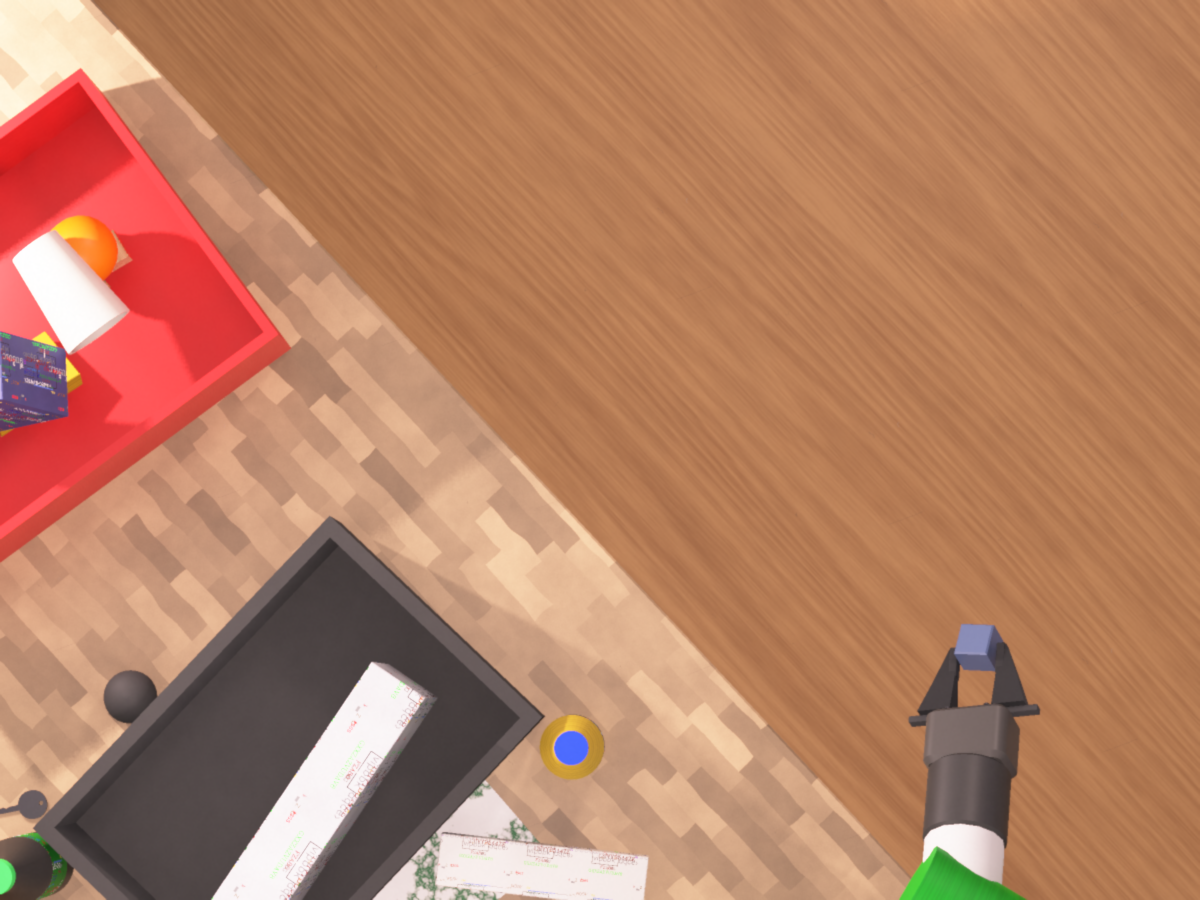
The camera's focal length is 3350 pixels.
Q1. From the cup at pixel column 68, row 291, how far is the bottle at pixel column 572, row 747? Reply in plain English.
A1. About 0.60 meters.

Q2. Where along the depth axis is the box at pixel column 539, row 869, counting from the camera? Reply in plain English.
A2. The camera is 3.03 meters from the box at pixel column 539, row 869.

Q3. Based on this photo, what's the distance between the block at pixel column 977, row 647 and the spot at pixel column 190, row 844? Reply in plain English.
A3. Best guess: 0.76 meters.

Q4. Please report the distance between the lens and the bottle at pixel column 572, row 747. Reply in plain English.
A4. I'd say 2.94 meters.

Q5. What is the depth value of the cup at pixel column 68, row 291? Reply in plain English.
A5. Looks like 2.96 meters.

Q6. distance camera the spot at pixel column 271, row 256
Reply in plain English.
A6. Roughly 3.11 meters.

